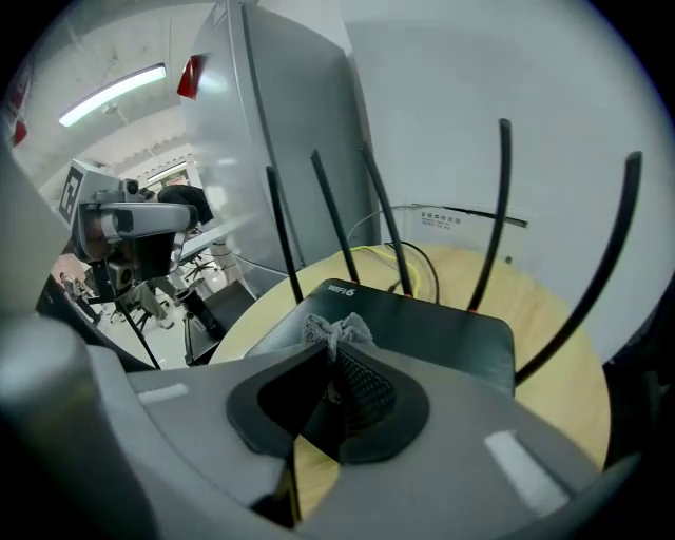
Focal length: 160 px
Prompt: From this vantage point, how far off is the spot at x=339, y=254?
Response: 39.5 centimeters.

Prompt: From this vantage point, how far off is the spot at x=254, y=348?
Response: 15.5 centimeters.

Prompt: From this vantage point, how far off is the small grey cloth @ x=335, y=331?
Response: 11.8 centimeters.

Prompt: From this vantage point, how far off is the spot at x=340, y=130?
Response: 44.8 centimeters.

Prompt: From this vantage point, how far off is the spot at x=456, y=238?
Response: 33.2 centimeters.

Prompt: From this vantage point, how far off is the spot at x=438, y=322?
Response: 14.3 centimeters.

